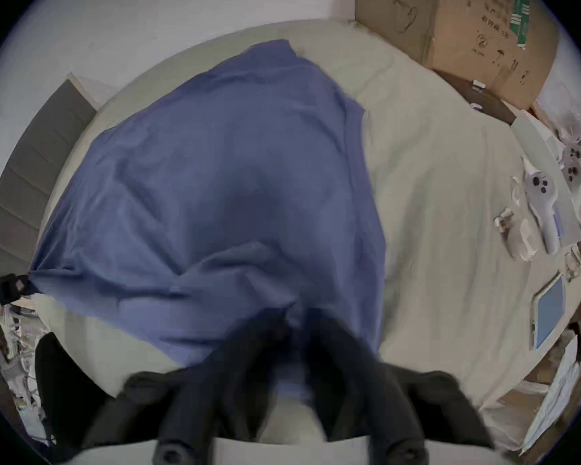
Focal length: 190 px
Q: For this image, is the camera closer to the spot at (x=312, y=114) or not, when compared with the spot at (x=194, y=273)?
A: No
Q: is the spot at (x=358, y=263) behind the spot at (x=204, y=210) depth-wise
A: No
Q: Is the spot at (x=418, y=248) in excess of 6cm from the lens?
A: Yes
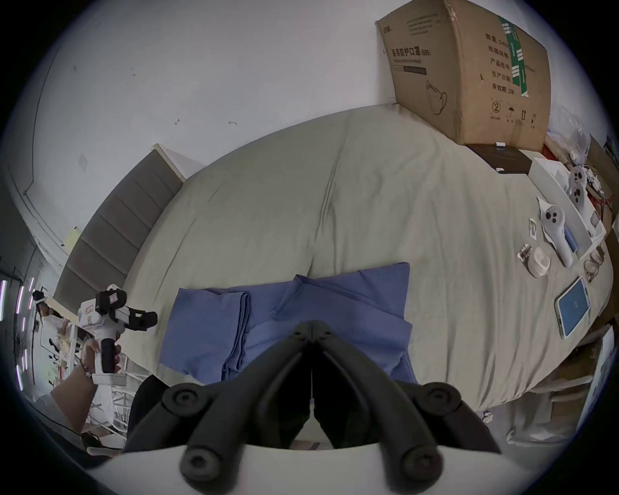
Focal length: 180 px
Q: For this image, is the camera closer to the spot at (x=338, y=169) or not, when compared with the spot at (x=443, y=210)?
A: No
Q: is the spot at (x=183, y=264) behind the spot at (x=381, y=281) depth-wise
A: Yes
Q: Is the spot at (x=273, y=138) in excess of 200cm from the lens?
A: No
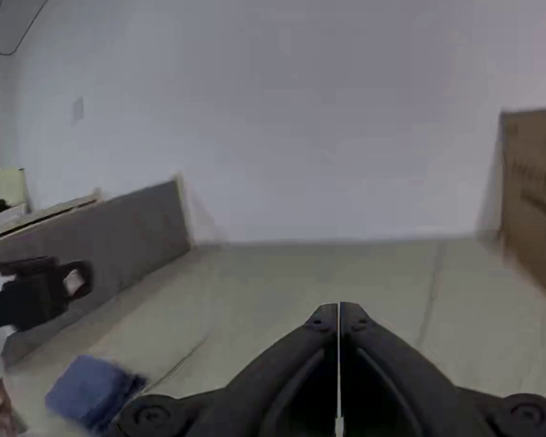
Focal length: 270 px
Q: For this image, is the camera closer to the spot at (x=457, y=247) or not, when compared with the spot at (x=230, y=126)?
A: Yes
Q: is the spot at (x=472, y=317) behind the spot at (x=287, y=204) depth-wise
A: No
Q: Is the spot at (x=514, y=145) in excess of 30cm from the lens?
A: Yes
